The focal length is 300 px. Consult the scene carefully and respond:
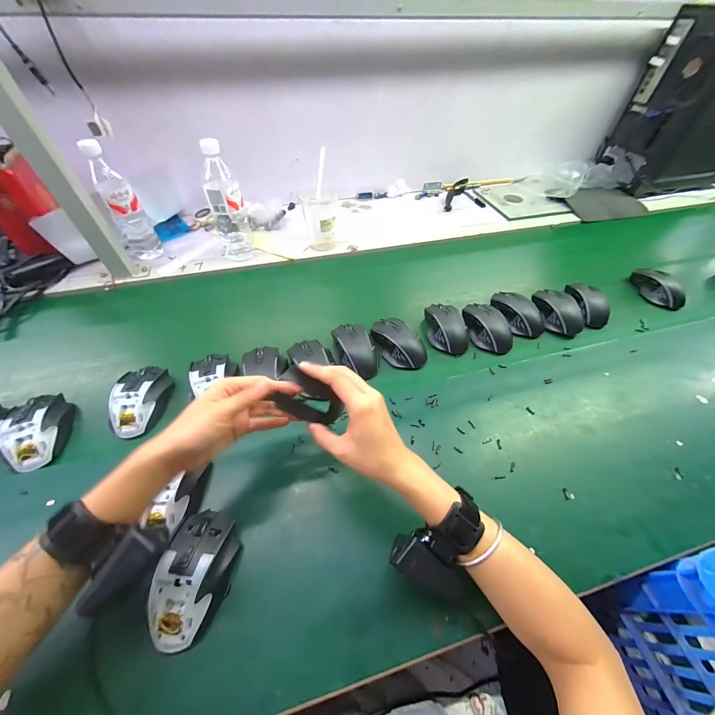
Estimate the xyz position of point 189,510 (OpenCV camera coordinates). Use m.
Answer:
(-0.198, 0.180, 0.354)

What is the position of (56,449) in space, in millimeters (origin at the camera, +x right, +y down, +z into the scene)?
(-410, 126, 410)

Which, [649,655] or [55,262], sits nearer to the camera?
[649,655]

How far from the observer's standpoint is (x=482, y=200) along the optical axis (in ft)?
2.961

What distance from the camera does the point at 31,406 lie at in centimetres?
42.7

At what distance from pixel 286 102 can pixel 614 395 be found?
92.7 cm

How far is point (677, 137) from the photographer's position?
2.554ft

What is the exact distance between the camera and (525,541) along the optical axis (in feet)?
1.184

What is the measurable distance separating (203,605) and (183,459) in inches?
5.91

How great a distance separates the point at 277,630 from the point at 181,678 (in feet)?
0.291

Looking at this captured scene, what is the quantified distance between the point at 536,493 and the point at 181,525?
43.4 cm

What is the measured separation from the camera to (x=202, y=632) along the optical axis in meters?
0.294

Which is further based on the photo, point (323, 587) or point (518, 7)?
point (518, 7)

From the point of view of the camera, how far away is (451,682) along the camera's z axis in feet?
1.270

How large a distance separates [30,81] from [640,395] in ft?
3.426

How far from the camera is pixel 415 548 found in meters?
0.284

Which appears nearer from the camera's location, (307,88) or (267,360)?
(267,360)

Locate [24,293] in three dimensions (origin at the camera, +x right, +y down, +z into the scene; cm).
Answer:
(-65.1, -12.5, 58.8)

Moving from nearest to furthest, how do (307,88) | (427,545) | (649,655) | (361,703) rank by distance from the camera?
(427,545)
(361,703)
(649,655)
(307,88)

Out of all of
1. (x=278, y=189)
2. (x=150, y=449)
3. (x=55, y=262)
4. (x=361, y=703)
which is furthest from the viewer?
(x=278, y=189)

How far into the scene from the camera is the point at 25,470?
0.391 metres

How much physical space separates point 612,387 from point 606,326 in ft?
0.557

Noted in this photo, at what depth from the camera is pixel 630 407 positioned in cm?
47.2
